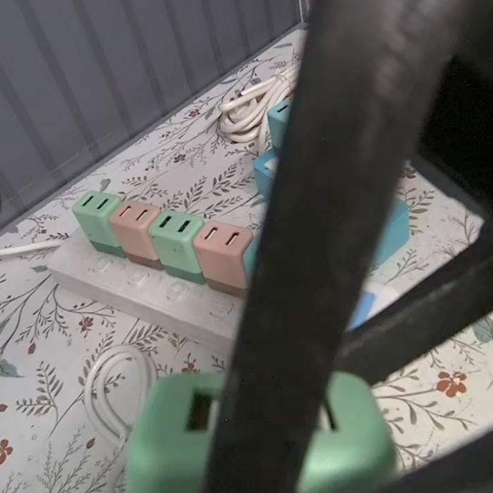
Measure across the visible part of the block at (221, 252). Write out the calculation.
Real size ≈ 4.7 cm
Endpoints: (217, 289), (225, 223)
Apparent size = sqrt((225 - 217)^2 + (289 - 223)^2) = 66 px
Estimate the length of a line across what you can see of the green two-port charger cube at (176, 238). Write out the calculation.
Real size ≈ 4.8 cm
Endpoints: (176, 211), (176, 276)
Apparent size = 276 - 211 = 65 px
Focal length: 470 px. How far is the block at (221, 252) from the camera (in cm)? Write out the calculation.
Depth = focal length * real size / apparent size = 470 * 4.7 / 66 = 33.5 cm
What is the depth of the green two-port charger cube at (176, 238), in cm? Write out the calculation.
Depth = focal length * real size / apparent size = 470 * 4.8 / 65 = 34.7 cm
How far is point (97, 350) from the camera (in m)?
0.38
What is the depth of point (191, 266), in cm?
35.1
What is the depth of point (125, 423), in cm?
33.2
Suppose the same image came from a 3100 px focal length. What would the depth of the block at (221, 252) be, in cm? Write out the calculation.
Depth = focal length * real size / apparent size = 3100 * 4.7 / 66 = 220.8 cm
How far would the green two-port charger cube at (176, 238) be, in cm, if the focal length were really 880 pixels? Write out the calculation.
Depth = focal length * real size / apparent size = 880 * 4.8 / 65 = 65.0 cm
